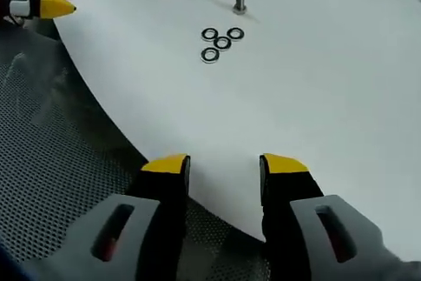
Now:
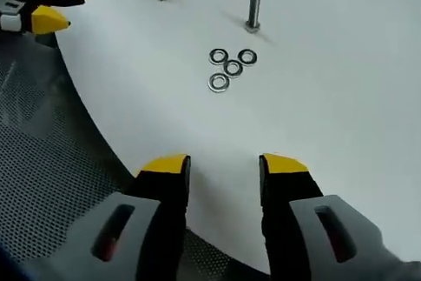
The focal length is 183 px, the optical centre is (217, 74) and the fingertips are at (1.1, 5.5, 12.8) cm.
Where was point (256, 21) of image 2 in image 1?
[242, 3]
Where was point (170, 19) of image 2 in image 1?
[165, 9]
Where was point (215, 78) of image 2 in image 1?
[207, 51]
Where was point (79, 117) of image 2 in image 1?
[83, 107]
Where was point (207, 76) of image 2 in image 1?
[199, 50]
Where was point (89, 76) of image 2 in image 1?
[91, 60]
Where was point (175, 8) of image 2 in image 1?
out of view
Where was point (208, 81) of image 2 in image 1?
[200, 54]
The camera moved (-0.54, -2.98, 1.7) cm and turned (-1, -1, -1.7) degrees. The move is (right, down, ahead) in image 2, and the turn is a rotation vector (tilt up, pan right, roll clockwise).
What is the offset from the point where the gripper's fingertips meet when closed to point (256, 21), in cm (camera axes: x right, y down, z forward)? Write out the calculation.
Same point in image 1: (242, 3)
Lens distortion: too large to triangulate
Estimated depth ≈ 19.0 cm
Right of the camera ≈ 4.2 cm
Down from the camera ≈ -5.8 cm
Offset = (right, down, depth) - fingertips = (4.2, -5.8, 19.0) - (1.1, 5.5, 12.8) = (3.1, -11.3, 6.2) cm
Would the fingertips close on that exact spot? no
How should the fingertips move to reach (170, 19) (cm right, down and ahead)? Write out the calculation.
Same point in image 1: (165, 9)
Lens distortion: too large to triangulate
Estimated depth ≈ 22.0 cm
Right of the camera ≈ -6.0 cm
Down from the camera ≈ -7.0 cm
Offset = (right, down, depth) - fingertips = (-6.0, -7.0, 22.0) - (1.1, 5.5, 12.8) = (-7.1, -12.5, 9.2) cm
Would the fingertips close on that exact spot? no
